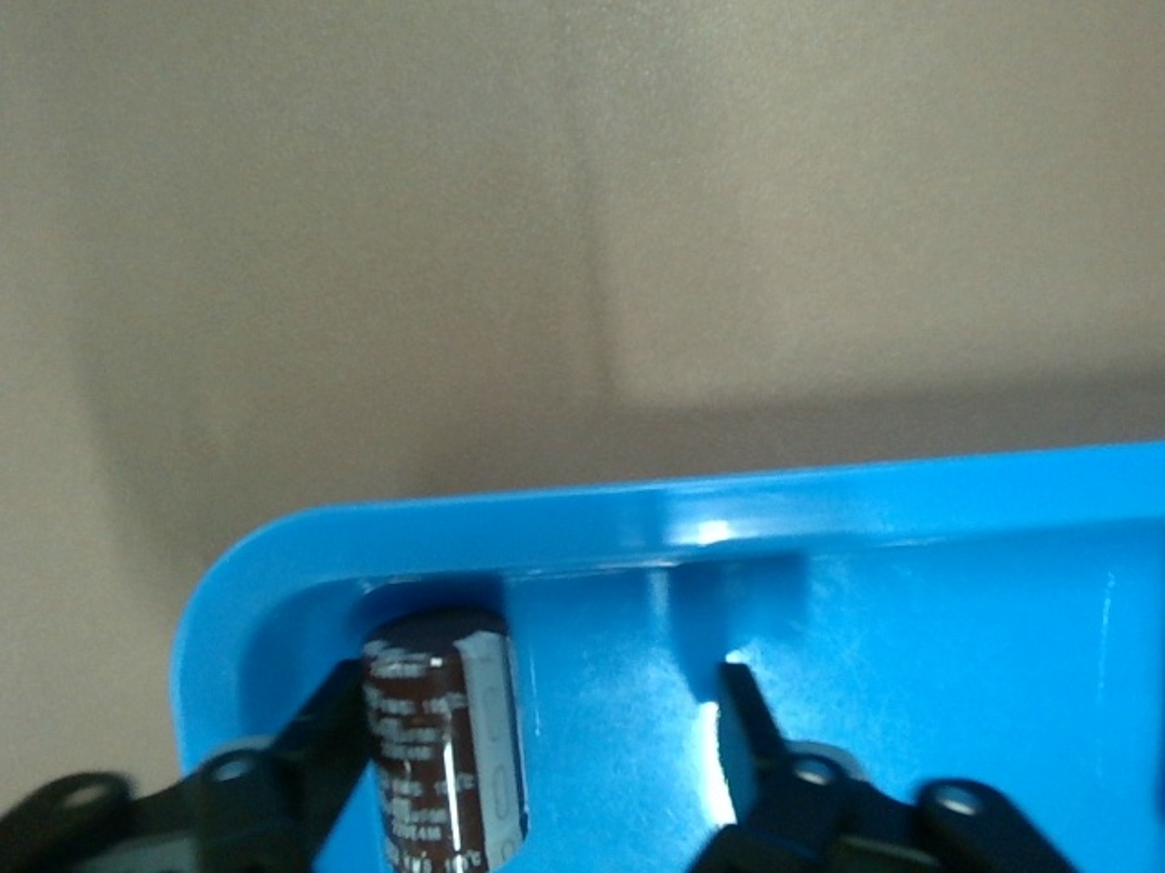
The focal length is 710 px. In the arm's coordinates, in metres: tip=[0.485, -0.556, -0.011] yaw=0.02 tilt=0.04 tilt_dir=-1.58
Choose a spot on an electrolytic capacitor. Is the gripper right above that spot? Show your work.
Electrolytic capacitor: at (439, 746)
Spot straight below the gripper: (544, 710)
Offset right in the picture ≈ -0.016 m
Offset up in the picture ≈ 0.013 m, after correcting for the viewing angle (in raw pixels, the point is below the landing spot)
Picture right, in the arm's axes = (cos(yaw), sin(yaw)) = (cos(0.02), sin(0.02)) = (1.000, 0.020)
Picture up, in the arm's axes = (-sin(yaw), cos(yaw)) = (-0.020, 1.000)
Move = offset right × picture right + offset up × picture up = -0.016 × (1.000, 0.020) + 0.013 × (-0.020, 1.000) = (-0.016, 0.013) m
Goal = tip + move = (0.485, -0.556) + (-0.016, 0.013) = (0.469, -0.543) m
Distance to move = √((-0.016)² + 0.013²) = 0.021 m
Lined up (within 0.02 m)? 0.021 ≥ 0.02, so no
